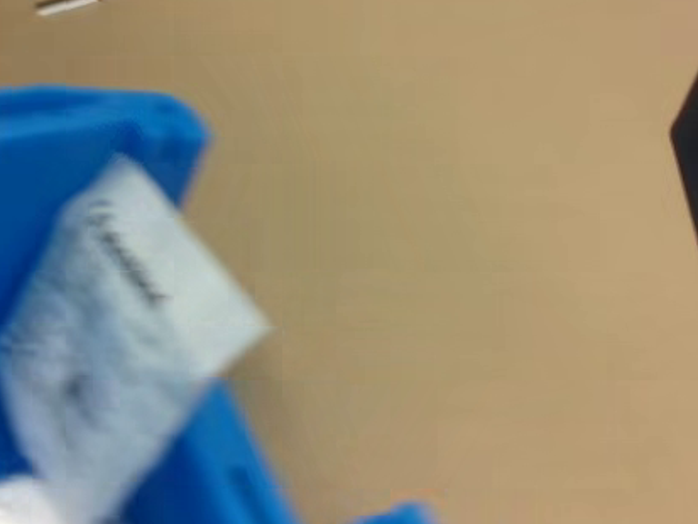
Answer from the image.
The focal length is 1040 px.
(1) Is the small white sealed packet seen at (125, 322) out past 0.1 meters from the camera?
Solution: Yep.
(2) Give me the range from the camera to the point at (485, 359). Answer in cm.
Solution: ~38.3 centimeters.
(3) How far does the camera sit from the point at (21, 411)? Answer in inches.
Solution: ~11.8 inches.
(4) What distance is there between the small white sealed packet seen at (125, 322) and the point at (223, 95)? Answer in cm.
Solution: ~18.0 centimeters.
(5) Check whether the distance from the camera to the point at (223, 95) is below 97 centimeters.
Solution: Yep.
